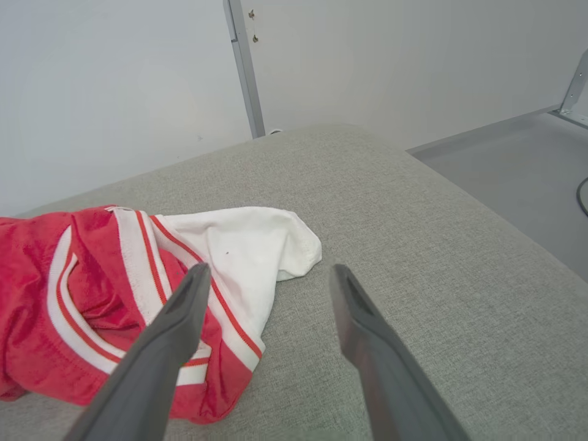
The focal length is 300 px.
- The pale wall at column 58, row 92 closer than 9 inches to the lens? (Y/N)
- N
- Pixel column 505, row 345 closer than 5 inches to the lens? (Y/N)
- N
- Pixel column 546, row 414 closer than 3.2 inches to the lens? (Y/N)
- N
